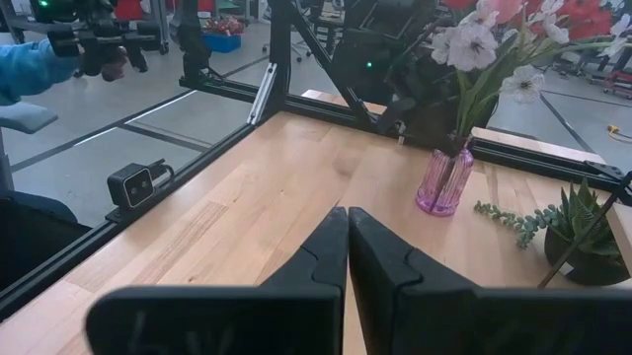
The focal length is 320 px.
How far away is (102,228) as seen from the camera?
39.2 centimetres

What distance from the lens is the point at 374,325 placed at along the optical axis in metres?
0.08

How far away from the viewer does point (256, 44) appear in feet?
15.00

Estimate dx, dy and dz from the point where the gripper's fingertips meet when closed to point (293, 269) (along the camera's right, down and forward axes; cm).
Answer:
(-1.5, 0.1, -4.3)

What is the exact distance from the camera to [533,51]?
0.35 m

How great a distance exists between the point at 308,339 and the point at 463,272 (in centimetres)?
42.5

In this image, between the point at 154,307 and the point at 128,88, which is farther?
the point at 128,88

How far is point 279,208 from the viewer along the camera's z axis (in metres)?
0.47

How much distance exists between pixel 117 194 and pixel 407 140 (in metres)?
0.54

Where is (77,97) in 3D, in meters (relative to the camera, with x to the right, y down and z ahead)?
(-1.932, -0.632, 2.585)

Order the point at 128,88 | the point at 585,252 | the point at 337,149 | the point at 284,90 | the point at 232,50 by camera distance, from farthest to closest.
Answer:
the point at 232,50 > the point at 128,88 > the point at 284,90 > the point at 337,149 > the point at 585,252

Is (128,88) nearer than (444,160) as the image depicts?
No

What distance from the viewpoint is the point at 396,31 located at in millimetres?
447

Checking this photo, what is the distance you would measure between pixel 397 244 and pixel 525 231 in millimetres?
469

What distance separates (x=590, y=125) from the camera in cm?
328.8

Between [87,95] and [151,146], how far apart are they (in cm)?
111.3

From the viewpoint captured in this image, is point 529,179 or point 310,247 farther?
point 529,179

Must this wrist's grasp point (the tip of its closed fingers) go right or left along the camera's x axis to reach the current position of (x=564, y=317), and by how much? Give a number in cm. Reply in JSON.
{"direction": "right", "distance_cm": 1.6}

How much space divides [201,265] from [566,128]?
3863mm

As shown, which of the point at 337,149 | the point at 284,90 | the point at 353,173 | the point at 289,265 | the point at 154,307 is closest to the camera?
the point at 154,307

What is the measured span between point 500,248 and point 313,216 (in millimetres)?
266

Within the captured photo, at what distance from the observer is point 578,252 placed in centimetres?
37.4

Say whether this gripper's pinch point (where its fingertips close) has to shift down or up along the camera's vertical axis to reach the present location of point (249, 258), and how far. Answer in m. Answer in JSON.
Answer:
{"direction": "down", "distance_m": 0.082}

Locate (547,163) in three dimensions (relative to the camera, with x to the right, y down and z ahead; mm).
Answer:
(480, -24, 656)

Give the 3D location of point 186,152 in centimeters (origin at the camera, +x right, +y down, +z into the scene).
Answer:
(-82.8, -14.4, 205.7)

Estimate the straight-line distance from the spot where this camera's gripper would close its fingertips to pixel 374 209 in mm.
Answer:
391

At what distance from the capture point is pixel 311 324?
0.112 feet
